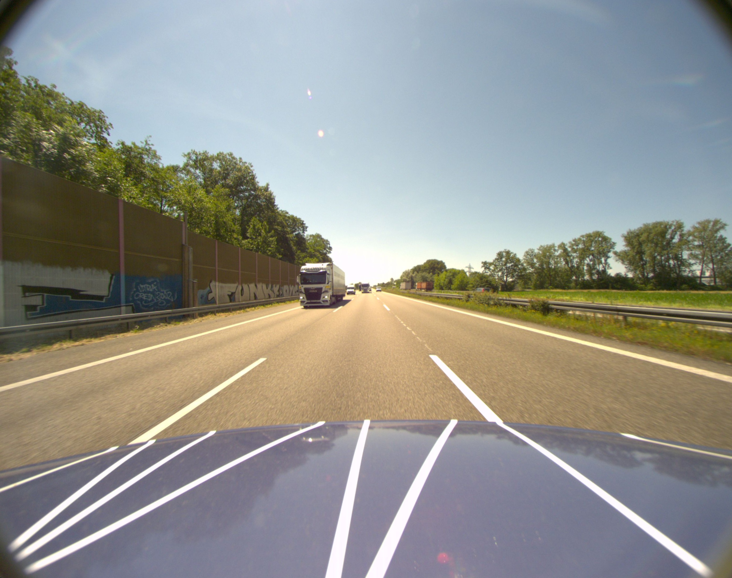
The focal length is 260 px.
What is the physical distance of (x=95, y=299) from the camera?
35.5 feet

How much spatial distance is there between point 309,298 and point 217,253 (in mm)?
8859

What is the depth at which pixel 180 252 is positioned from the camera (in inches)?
617

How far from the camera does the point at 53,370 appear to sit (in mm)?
5879

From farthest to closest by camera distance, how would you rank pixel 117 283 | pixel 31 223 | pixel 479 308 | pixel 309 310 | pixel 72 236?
pixel 309 310 > pixel 479 308 > pixel 117 283 > pixel 72 236 > pixel 31 223

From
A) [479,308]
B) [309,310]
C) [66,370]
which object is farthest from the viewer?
[309,310]

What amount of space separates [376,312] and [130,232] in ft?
44.0

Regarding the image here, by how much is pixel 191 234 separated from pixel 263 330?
13.2 m

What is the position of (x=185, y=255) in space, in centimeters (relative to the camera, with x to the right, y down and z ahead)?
(-1115, -220, 1577)

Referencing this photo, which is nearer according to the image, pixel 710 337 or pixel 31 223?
pixel 710 337

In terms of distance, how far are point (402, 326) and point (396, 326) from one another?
337 mm

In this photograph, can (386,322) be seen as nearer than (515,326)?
No

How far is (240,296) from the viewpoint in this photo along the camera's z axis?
25.9 metres

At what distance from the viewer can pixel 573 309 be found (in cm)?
986

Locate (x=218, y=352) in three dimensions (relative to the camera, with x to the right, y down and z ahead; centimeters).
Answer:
(-415, 168, 717)

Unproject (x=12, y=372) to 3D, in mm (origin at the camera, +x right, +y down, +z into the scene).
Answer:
(-8125, 1833, 5883)

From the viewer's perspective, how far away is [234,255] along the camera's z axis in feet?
81.8

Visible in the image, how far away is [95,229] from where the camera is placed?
1087 cm

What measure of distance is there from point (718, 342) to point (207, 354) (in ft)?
41.8

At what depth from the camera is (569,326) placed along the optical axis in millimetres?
8911

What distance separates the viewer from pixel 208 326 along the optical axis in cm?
1246

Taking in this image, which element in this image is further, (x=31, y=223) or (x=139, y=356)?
(x=31, y=223)

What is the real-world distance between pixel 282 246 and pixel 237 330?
5781 cm
